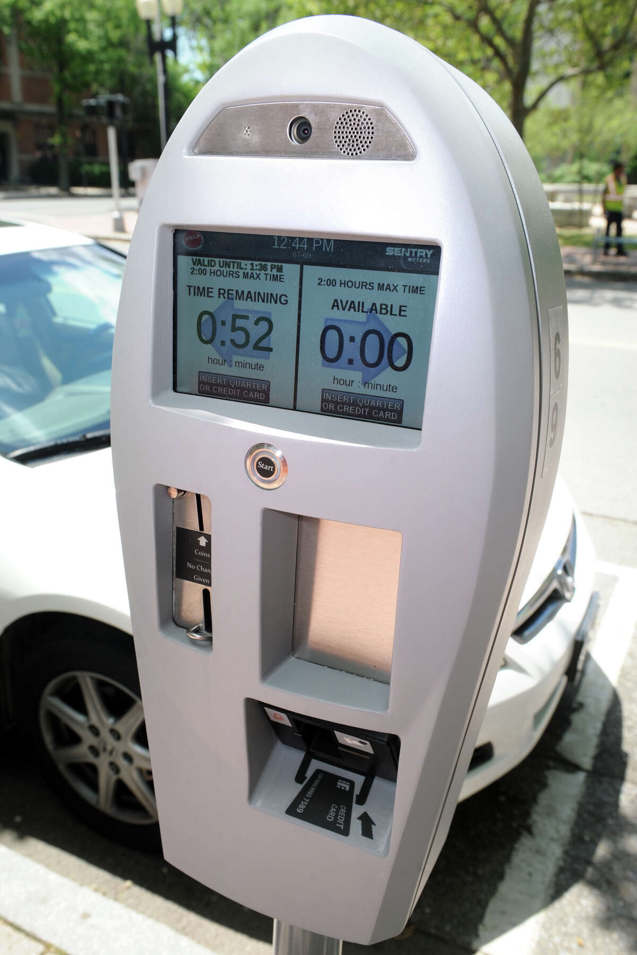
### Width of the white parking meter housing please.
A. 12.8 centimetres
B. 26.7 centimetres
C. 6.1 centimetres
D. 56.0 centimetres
B

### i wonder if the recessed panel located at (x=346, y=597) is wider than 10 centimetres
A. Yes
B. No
B

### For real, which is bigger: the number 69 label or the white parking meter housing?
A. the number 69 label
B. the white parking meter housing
B

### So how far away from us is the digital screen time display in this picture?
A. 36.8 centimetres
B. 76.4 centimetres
B

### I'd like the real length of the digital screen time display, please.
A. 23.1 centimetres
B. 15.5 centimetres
B

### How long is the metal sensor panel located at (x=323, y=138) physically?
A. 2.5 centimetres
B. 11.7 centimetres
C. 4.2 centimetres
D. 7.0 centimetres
B

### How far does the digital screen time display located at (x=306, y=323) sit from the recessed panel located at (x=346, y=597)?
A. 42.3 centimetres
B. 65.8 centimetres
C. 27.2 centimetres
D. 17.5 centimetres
D

